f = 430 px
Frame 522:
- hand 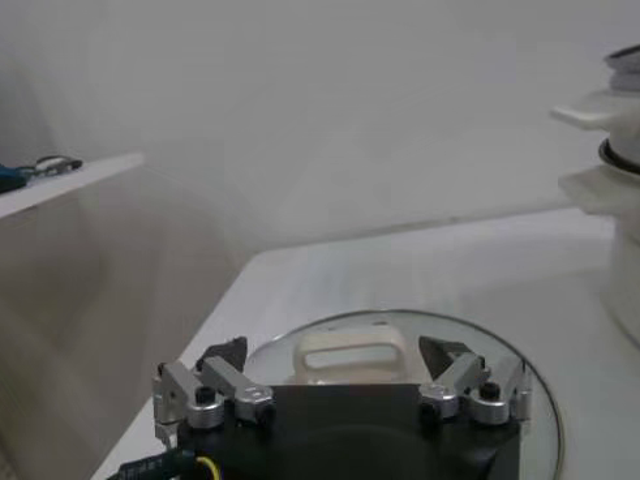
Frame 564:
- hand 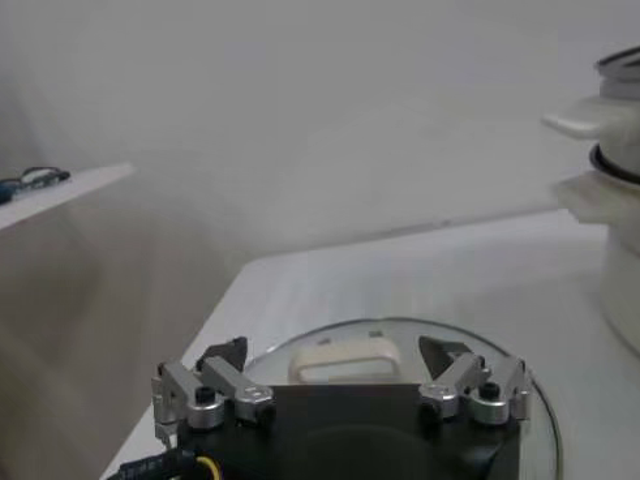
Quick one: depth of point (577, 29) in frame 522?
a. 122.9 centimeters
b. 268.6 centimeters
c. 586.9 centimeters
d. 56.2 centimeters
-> d
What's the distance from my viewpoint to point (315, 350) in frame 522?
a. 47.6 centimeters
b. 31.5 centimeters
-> b
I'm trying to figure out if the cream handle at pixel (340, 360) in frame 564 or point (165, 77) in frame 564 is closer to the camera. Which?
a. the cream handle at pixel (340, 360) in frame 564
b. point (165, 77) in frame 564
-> a
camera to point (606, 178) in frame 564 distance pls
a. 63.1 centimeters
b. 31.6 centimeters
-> b
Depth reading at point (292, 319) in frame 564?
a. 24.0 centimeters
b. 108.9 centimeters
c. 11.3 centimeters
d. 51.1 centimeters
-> d
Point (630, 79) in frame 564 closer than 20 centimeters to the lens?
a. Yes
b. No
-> b
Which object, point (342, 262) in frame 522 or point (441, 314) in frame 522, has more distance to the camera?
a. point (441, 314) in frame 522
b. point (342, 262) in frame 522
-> b
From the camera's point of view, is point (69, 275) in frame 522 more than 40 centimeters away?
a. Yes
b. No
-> a
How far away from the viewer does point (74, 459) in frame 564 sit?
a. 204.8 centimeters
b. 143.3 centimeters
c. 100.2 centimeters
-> c
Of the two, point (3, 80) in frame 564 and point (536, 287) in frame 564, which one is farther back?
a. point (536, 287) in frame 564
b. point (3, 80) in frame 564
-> b
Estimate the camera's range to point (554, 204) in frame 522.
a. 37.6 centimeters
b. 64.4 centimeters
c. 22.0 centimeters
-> b
